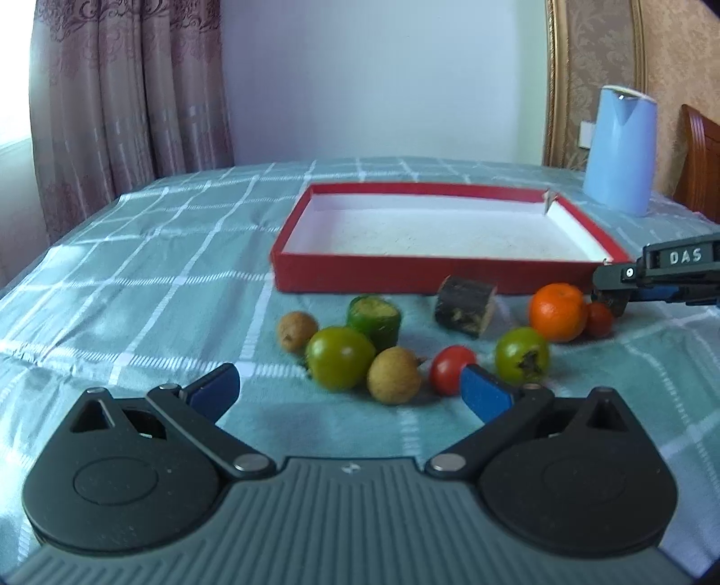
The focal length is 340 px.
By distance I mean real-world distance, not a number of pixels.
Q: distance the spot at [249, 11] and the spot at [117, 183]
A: 0.861 m.
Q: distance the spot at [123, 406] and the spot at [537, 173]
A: 0.780 m.
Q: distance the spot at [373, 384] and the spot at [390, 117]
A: 1.169 m.
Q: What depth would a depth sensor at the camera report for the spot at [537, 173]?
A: 0.628 m.
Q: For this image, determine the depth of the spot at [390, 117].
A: 1.116 m.
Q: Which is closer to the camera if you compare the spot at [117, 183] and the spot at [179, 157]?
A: The spot at [117, 183].
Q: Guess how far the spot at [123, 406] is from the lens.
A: 0.079 m.
